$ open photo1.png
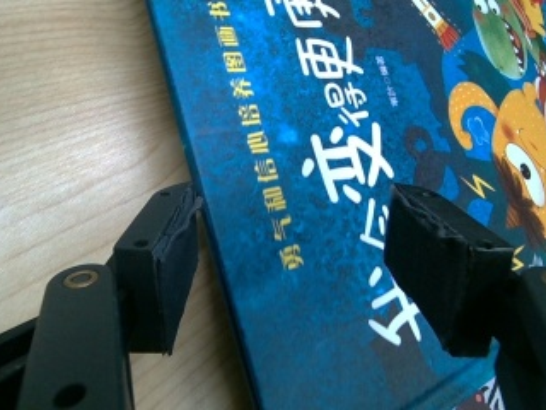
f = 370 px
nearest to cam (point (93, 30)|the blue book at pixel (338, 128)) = point (93, 30)
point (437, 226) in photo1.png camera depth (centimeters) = 8
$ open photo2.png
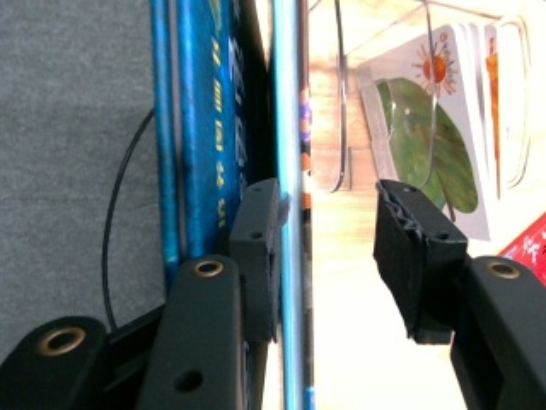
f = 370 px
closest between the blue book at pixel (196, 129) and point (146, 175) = blue book at pixel (196, 129)
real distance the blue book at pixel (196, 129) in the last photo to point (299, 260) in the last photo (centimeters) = 5
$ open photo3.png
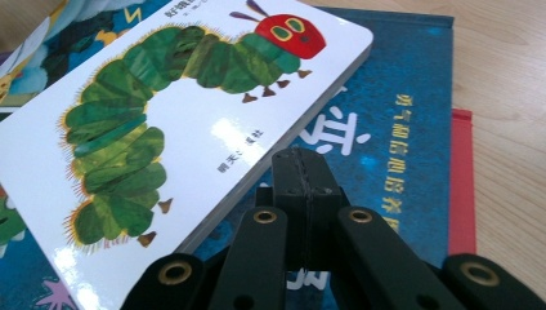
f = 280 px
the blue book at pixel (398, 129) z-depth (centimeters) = 13
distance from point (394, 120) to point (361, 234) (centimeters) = 9
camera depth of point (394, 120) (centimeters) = 13
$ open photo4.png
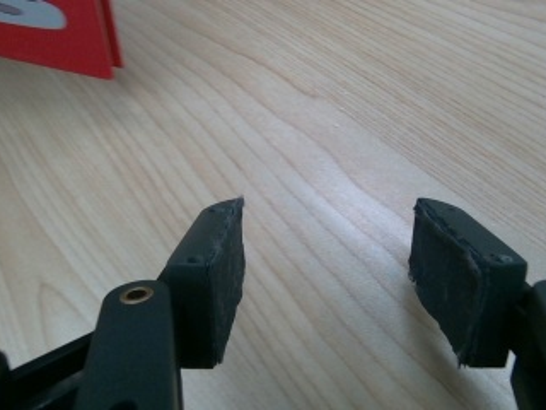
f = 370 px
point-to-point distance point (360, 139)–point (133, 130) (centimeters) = 10
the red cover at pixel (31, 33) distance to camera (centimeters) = 16
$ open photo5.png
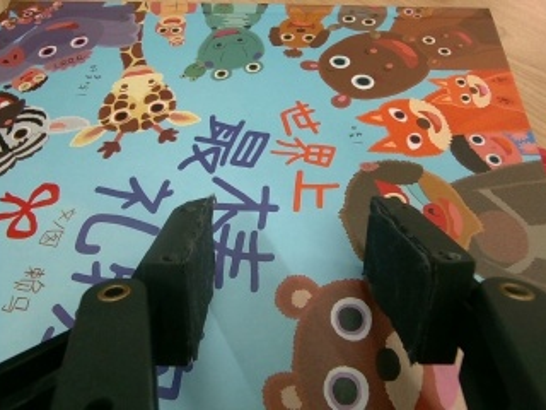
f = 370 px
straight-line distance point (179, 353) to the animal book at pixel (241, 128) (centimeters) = 9
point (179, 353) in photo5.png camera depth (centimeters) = 7
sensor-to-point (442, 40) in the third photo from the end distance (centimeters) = 15
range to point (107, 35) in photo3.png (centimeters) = 20
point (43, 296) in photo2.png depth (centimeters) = 88
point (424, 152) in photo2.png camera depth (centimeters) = 33
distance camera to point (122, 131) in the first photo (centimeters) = 13
